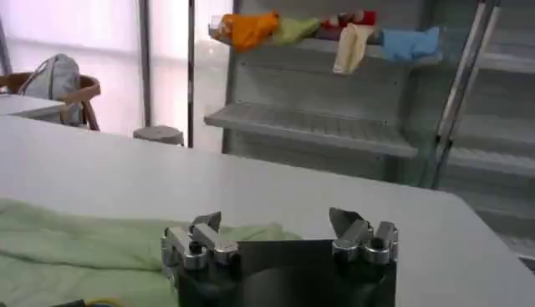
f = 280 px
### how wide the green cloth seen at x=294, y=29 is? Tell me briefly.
Approximately 82 mm.

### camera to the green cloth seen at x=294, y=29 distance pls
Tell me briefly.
Around 1003 mm.

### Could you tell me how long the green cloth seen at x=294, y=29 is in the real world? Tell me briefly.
It's 148 mm long.

